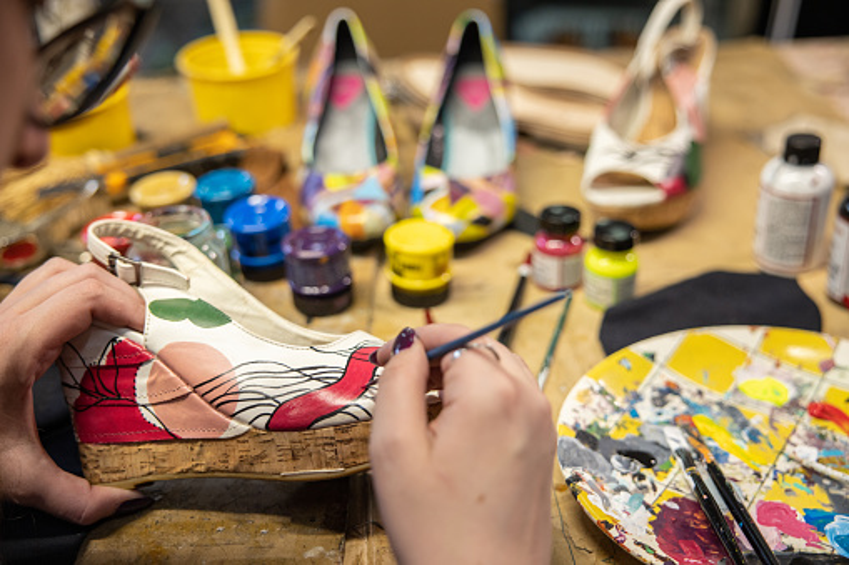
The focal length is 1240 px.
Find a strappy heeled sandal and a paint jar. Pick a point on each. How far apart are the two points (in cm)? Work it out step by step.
Strappy heeled sandal: at (212, 380), depth ≈ 77.7 cm
Paint jar: at (793, 209), depth ≈ 98.5 cm
Offset in the image plane ≈ 44.2 cm
Depth offset = 98.5 - 77.7 = 20.8 cm
Straight-line distance = sqrt(offset in the image plane^2 + depth offset^2) = sqrt(44.2^2 + 20.8^2) = 48.8 cm
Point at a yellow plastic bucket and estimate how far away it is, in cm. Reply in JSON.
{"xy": [246, 89], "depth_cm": 122.9}
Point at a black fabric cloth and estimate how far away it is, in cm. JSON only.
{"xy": [711, 307], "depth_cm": 95.7}
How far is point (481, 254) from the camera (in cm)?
105.6
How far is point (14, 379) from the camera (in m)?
0.76
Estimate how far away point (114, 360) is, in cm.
77.8
